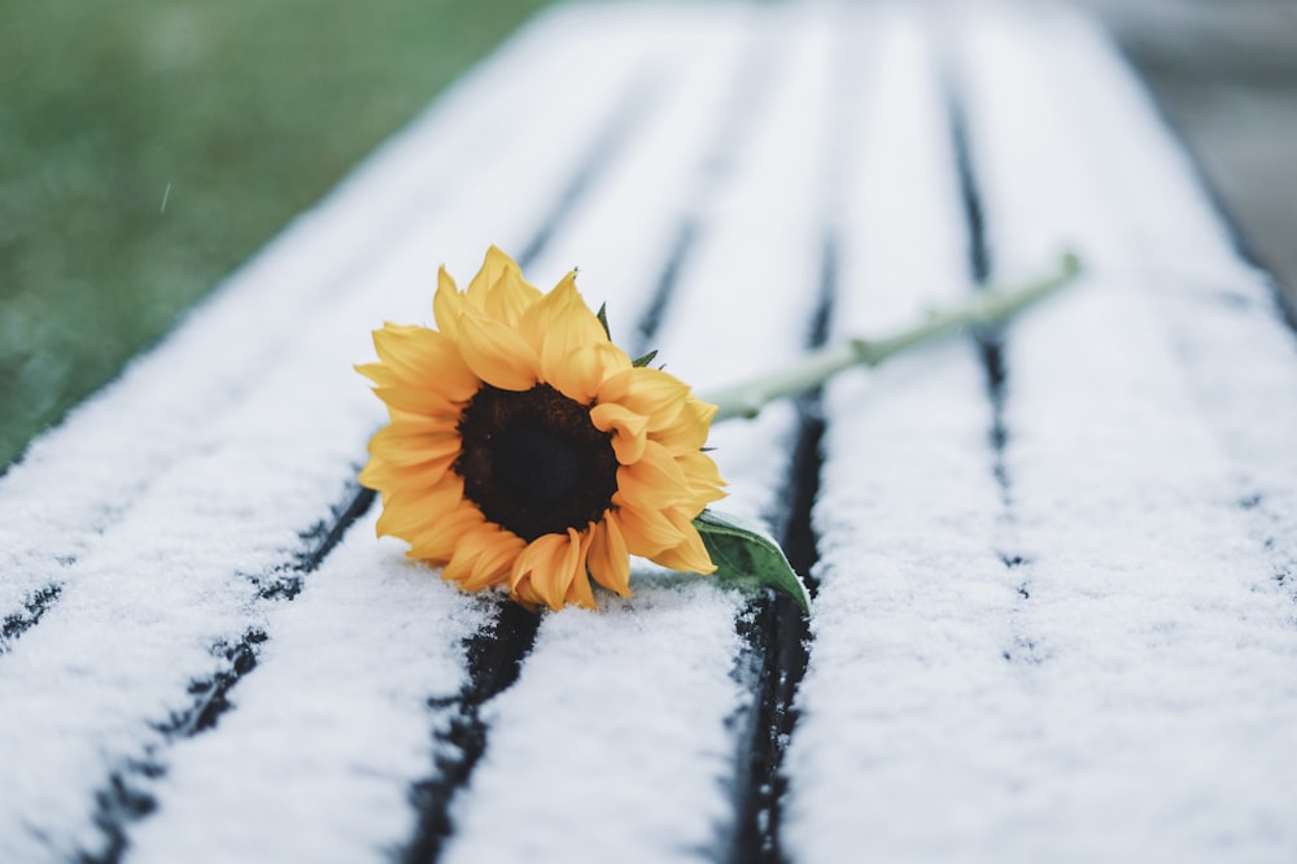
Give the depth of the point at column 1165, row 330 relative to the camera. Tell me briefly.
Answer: 33.2 inches or so.
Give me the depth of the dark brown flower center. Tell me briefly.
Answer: Roughly 22.9 inches from the viewpoint.
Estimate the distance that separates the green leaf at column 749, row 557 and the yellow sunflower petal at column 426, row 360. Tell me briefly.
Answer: Looks like 5.2 inches.
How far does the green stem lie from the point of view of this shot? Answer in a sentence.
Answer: I'd say 30.7 inches.
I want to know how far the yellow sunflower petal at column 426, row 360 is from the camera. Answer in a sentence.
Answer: That's 23.1 inches.
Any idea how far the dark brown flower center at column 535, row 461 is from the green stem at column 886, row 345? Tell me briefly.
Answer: 9.8 inches or so.
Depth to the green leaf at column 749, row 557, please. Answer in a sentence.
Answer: It's about 24.3 inches away.
